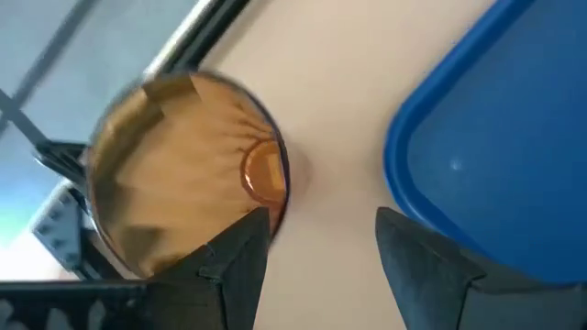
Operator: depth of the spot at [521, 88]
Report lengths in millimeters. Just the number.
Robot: 239
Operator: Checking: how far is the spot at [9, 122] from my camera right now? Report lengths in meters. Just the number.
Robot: 1.38
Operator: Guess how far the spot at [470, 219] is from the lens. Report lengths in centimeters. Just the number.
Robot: 24
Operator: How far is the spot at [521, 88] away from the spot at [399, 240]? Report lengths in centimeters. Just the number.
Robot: 23
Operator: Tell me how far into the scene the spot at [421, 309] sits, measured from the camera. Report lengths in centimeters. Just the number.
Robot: 7
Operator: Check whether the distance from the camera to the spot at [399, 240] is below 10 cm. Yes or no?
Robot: Yes.
